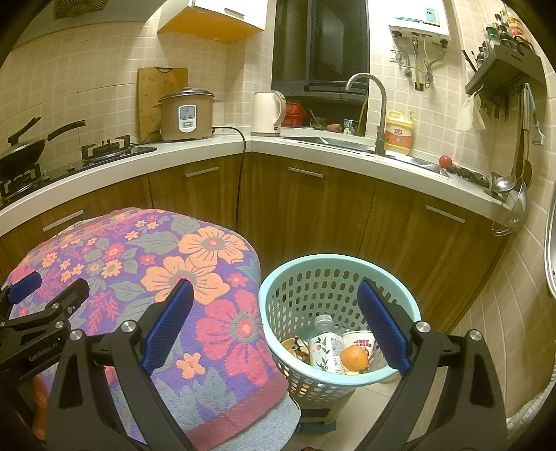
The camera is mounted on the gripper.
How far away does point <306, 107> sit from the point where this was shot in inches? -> About 50.1 in
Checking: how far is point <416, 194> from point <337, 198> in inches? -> About 10.8 in
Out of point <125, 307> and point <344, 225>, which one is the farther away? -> Point <344, 225>
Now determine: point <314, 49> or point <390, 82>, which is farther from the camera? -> Point <314, 49>
